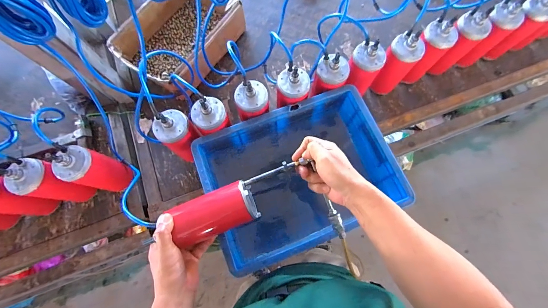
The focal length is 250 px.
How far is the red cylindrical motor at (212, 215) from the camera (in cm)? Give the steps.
Opposite edges: (171, 232), (253, 197)
Physical size ≈ 16.1 cm
Size in pixels = √((253 − 171)² + (232 − 197)²) = 89 px
Depth = focal length × physical size ÷ size in pixels = 250 × 16.1 ÷ 89 = 45.2 cm
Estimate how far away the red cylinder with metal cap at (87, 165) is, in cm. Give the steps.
Opposite edges: (51, 158), (133, 176)
Physical size ≈ 19.7 cm
Size in pixels = √((133 − 51)² + (176 − 158)²) = 84 px
Depth = focal length × physical size ÷ size in pixels = 250 × 19.7 ÷ 84 = 58.6 cm
